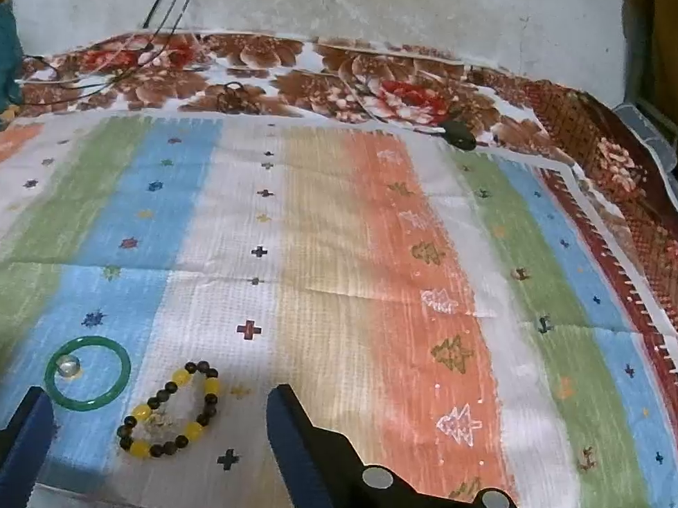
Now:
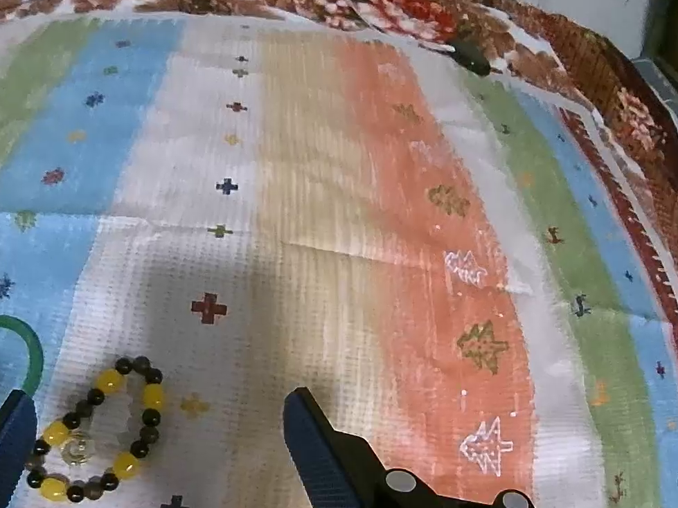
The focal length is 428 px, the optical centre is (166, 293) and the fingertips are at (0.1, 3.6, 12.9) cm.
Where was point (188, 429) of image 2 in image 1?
[237, 406]
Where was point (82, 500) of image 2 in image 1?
[161, 455]
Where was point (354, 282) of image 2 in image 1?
[351, 311]
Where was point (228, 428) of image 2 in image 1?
[264, 404]
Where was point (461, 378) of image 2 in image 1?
[435, 376]
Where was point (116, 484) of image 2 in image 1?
[186, 443]
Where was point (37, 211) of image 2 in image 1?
[121, 266]
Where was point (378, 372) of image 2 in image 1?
[370, 370]
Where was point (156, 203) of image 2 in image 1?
[210, 263]
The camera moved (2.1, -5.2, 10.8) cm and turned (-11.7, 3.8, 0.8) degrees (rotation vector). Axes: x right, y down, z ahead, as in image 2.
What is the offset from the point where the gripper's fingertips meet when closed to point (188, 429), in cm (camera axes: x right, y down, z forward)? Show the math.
Same point in image 1: (237, 406)
Lens distortion: small
Corrected for the turn = (237, 406) rotated by (11.7, -3.8, -0.8) degrees = (207, 315)
Parallax in y = 315 − 429 = -114 px
Pixels from centre = 315 − 293 = 22 px
Depth = (focal length × move down − pixels from centre × move ahead) ÷ parallax = (428 × (-5.2) − 22 × 10.8) ÷ (-114) = (-2225.6 − 237.6) ÷ (-114) = -2463.2 ÷ (-114) = 21.6 cm
Right of the camera ≈ 1.2 cm
Down from the camera ≈ 7.2 cm
Offset = (right, down, depth) − fingertips = (1.2, 7.2, 21.6) − (0.1, 3.6, 12.9) = (1.1, 3.6, 8.7) cm
Between the fingers? no
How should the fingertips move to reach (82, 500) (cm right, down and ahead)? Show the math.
Same point in image 1: (161, 455)
Lens distortion: too large to triangulate
Estimated depth ≈ 19.7 cm
Right of the camera ≈ -4.3 cm
Down from the camera ≈ 10.6 cm
Offset = (right, down, depth) − fingertips = (-4.3, 10.6, 19.7) − (0.1, 3.6, 12.9) = (-4.4, 7.0, 6.8) cm
Between the fingers? no
